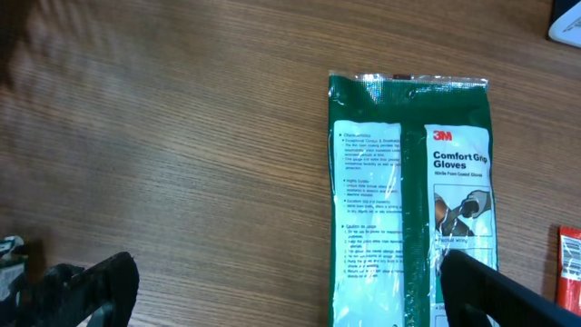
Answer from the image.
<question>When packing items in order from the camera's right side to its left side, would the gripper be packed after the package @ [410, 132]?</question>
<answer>yes</answer>
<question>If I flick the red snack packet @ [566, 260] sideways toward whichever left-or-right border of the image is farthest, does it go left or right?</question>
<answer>left</answer>
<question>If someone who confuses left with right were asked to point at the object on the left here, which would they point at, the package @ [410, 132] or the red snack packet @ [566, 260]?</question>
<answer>the red snack packet</answer>
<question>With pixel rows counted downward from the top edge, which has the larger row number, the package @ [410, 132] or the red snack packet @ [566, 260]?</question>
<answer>the red snack packet</answer>
